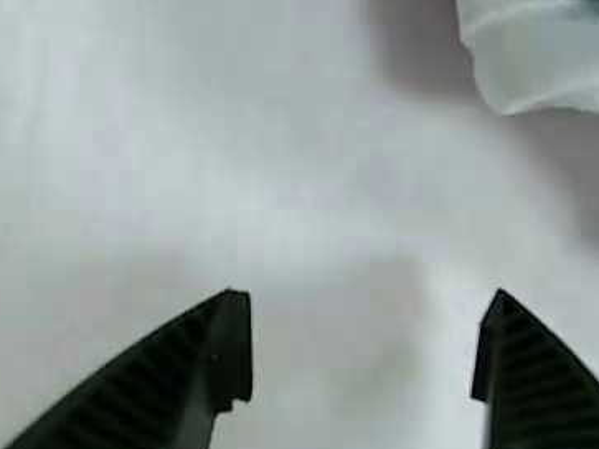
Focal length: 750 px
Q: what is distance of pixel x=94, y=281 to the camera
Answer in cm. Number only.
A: 14.0
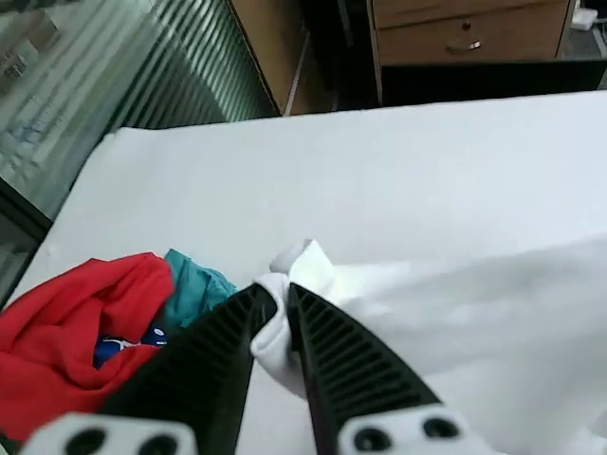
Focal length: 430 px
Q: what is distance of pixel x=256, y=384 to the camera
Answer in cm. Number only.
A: 37.7
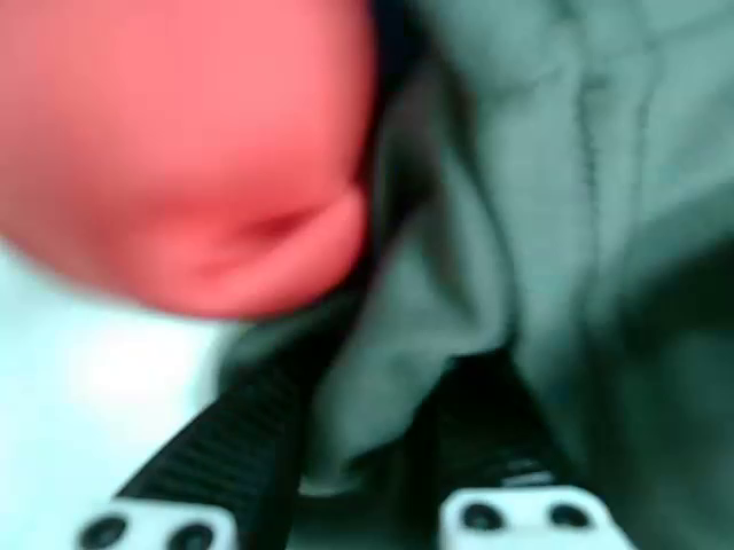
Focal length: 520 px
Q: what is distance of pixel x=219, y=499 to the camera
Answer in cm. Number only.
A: 8.0
